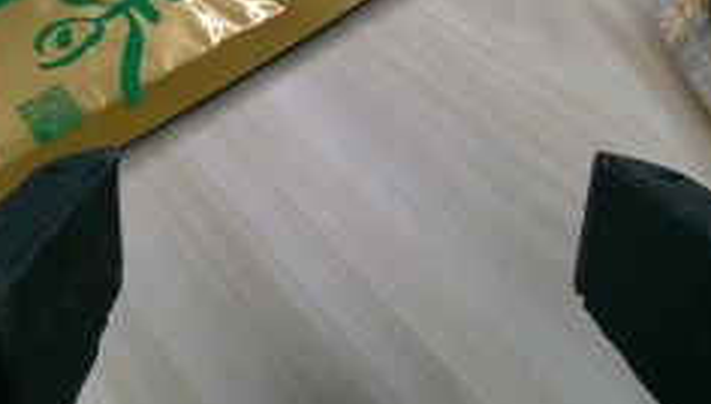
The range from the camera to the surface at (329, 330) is 145 mm.
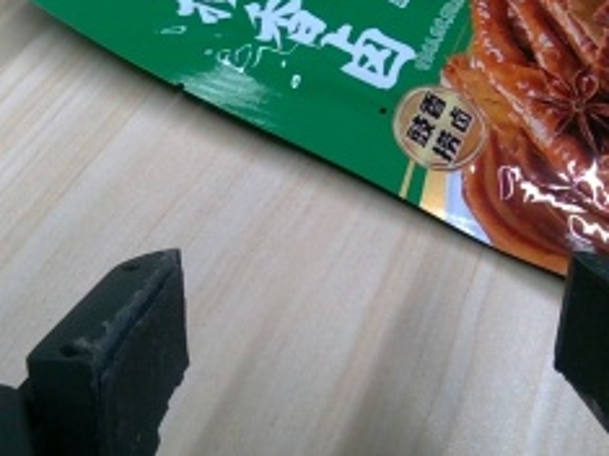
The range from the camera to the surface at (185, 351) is 94 mm.
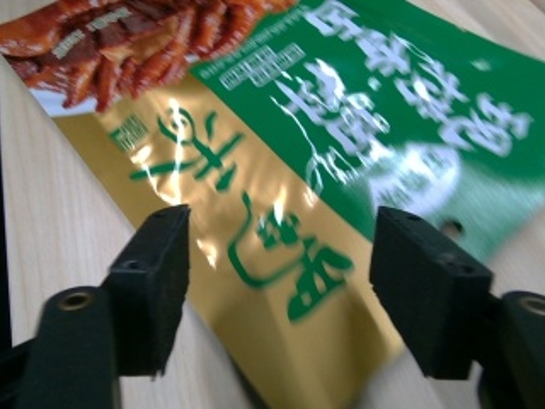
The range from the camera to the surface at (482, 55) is 163 mm.
